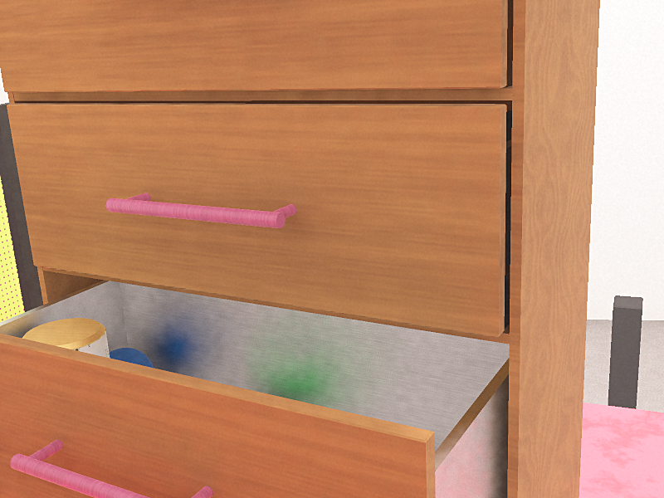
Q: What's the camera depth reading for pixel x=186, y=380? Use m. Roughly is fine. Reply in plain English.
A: 0.49 meters.
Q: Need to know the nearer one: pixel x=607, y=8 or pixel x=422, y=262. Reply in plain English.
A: Pretty sure it's pixel x=422, y=262.
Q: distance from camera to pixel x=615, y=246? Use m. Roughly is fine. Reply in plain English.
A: Around 3.42 meters.
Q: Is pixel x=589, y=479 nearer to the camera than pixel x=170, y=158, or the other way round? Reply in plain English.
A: Pretty sure it's pixel x=170, y=158.
